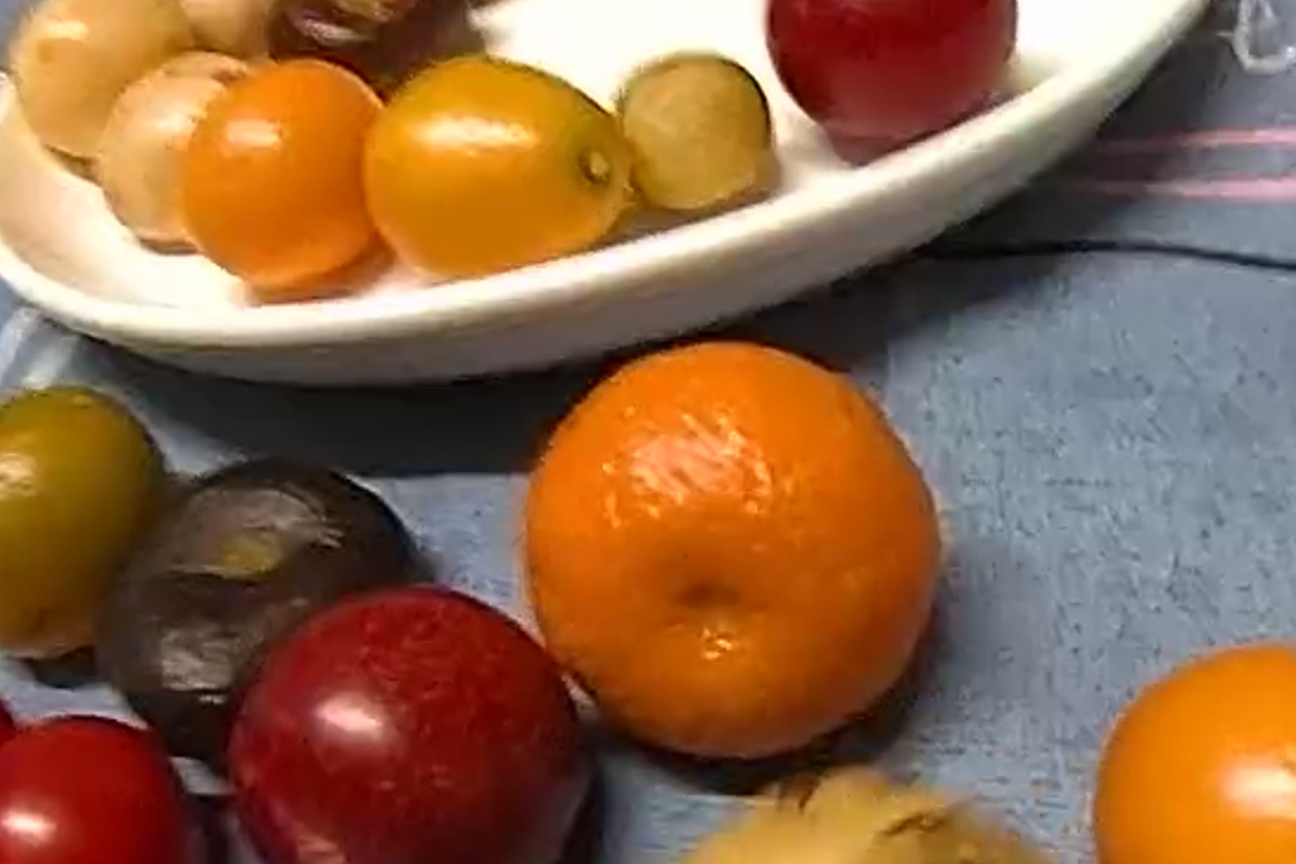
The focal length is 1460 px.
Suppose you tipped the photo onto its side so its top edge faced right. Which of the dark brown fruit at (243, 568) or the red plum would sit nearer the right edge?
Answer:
The dark brown fruit.
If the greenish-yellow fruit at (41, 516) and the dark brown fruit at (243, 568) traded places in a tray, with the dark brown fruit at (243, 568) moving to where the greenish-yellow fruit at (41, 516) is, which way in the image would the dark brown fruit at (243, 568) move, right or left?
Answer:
Left.
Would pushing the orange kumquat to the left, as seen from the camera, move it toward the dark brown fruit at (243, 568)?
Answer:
Yes.
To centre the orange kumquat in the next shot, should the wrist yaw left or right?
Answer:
Right.
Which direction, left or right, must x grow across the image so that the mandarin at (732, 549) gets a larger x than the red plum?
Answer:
Right.
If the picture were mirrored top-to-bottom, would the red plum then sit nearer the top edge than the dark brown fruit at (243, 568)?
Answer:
Yes.
